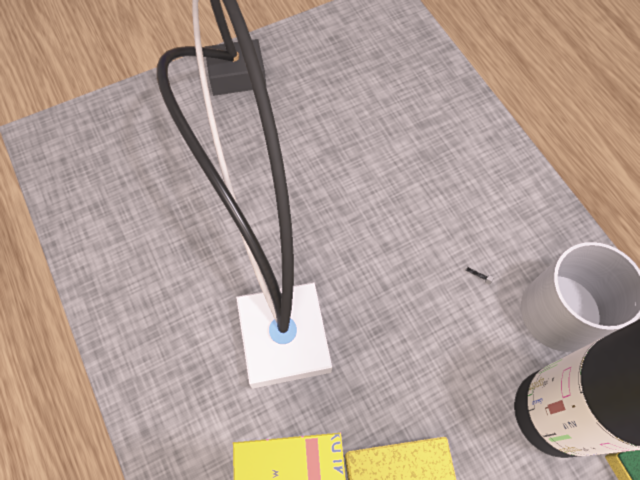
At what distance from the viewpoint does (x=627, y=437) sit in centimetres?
41.1

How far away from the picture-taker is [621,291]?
575mm

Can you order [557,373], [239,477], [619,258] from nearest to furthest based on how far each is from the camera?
[239,477] < [557,373] < [619,258]

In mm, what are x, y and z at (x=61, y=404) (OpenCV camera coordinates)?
(-628, 399, 1366)

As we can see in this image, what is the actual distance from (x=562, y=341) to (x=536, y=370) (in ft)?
0.142

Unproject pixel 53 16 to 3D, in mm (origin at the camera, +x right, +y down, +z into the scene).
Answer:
(-882, -740, 1862)

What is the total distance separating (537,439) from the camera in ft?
1.792

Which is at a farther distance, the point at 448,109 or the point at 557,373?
the point at 448,109

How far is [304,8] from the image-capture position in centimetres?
189.8

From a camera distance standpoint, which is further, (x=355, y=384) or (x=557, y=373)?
(x=355, y=384)

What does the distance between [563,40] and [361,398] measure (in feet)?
5.593

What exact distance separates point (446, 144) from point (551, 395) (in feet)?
1.113

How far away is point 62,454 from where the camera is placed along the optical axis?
4.332ft

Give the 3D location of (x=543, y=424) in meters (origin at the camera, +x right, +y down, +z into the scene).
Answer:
(0.205, 0.169, 0.516)

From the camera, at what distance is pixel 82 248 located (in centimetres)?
64.3

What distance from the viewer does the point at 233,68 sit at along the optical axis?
2.311ft

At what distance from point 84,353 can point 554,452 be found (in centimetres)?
48.6

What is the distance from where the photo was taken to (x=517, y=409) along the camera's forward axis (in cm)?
57.1

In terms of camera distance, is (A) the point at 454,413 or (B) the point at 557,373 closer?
(B) the point at 557,373

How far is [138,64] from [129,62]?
30 mm

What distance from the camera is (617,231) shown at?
62.34 inches

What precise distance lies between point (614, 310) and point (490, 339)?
12.9 cm

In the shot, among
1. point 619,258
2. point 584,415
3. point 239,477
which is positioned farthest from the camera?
point 619,258
